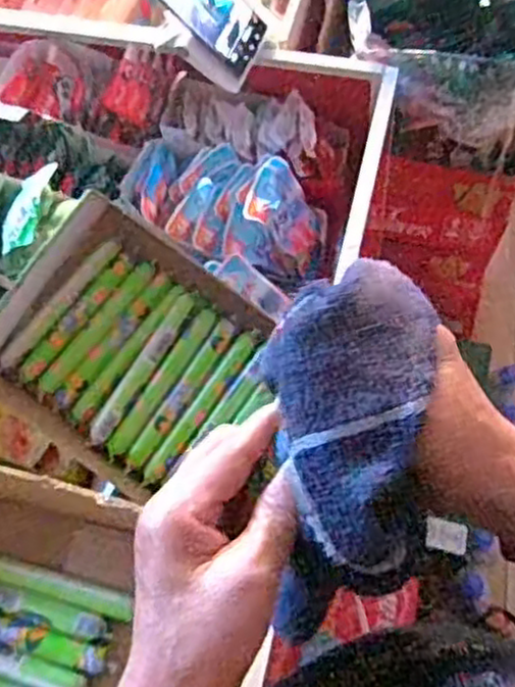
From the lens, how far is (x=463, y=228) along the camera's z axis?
100.5cm

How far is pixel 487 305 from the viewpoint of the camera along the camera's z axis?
144.1 centimetres

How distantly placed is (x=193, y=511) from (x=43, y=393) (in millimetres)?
409

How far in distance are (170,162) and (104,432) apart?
28.0 cm

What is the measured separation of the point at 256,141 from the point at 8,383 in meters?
0.344

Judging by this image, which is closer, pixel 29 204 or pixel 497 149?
pixel 29 204

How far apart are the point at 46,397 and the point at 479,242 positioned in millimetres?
629

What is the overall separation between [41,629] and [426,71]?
61.3 centimetres

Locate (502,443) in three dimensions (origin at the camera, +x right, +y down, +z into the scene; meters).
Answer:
(0.101, 0.040, 0.319)

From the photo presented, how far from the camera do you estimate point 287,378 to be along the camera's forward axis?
12.04 inches

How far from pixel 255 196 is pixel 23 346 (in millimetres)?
253

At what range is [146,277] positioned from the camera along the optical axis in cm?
67.8

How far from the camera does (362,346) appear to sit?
0.993 ft

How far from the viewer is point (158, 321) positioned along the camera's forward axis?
67.7 centimetres

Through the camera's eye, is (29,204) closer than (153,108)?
Yes

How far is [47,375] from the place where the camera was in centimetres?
68.9

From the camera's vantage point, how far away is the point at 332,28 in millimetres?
862

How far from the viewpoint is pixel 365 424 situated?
294 millimetres

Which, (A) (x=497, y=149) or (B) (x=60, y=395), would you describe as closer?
(B) (x=60, y=395)

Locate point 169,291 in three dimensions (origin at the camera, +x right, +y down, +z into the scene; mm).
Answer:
(-78, -49, 679)

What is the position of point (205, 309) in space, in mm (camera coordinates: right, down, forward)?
(-46, -33, 676)
